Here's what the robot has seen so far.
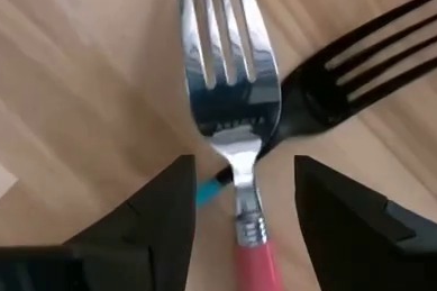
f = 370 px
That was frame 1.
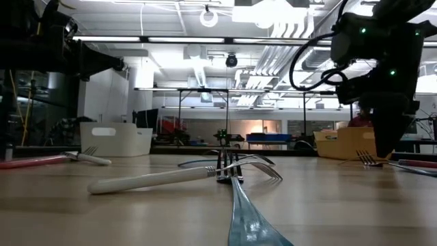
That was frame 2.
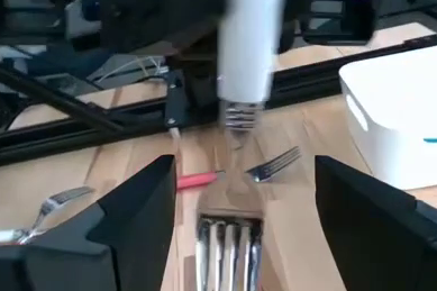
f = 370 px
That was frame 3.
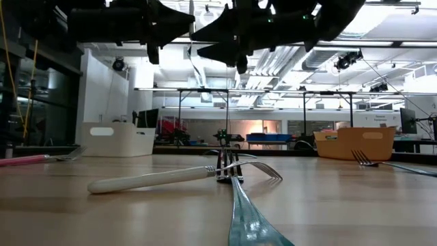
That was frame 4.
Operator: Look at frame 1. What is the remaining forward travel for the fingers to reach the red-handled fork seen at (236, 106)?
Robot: Roughly 0.7 centimeters.
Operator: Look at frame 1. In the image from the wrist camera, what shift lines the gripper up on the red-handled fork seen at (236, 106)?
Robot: Left 0.4 centimeters, up 1.7 centimeters.
